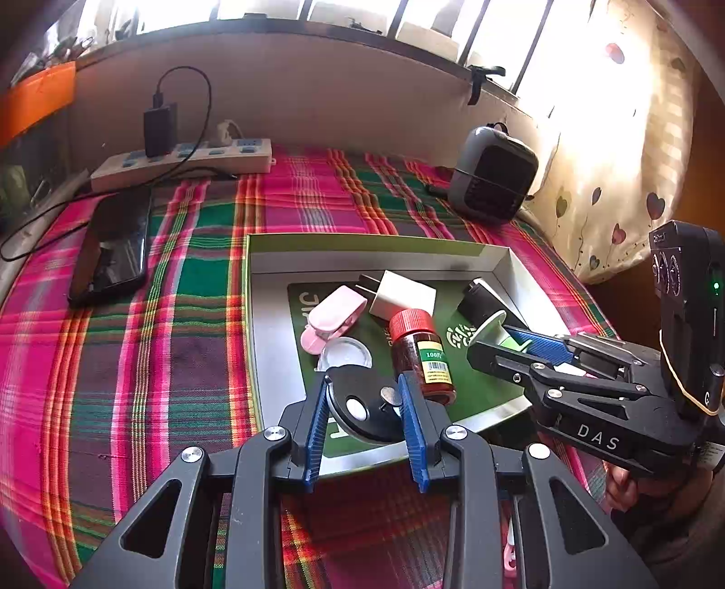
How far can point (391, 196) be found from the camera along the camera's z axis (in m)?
0.324

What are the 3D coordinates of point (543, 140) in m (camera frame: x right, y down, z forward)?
(0.397, -0.365, 0.431)

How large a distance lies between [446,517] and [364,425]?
3.23 inches

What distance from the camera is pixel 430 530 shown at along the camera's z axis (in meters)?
0.108

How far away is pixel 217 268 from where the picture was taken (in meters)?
0.182

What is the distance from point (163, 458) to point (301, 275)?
0.150 meters

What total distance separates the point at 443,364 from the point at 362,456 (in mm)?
63

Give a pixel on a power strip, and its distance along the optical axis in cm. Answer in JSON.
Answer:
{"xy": [215, 161], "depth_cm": 26.3}

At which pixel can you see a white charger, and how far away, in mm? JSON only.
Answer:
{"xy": [401, 295], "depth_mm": 181}

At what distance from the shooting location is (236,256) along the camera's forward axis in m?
0.195

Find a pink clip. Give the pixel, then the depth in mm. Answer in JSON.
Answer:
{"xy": [333, 317], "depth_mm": 150}

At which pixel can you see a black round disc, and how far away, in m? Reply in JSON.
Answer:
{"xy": [363, 408], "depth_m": 0.108}

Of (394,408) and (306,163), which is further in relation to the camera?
(306,163)

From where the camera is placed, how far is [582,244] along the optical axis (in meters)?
0.460

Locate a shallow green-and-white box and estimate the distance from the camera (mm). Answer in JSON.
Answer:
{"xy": [376, 261], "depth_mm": 212}

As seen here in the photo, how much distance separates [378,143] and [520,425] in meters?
0.457

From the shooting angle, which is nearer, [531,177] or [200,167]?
[200,167]

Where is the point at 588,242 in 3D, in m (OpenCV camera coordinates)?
(0.496, -0.144, 0.449)

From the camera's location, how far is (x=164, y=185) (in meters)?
0.241

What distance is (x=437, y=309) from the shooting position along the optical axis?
0.212 metres

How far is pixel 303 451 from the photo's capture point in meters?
0.071

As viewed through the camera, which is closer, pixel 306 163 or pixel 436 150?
pixel 306 163

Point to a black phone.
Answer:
(113, 254)
